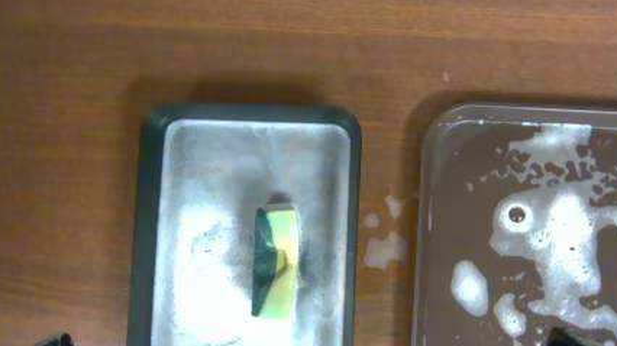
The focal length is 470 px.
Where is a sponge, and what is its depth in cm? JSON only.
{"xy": [275, 269], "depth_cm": 38.1}
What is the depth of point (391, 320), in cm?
41.9
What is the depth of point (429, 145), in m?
0.425
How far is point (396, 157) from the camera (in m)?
0.429
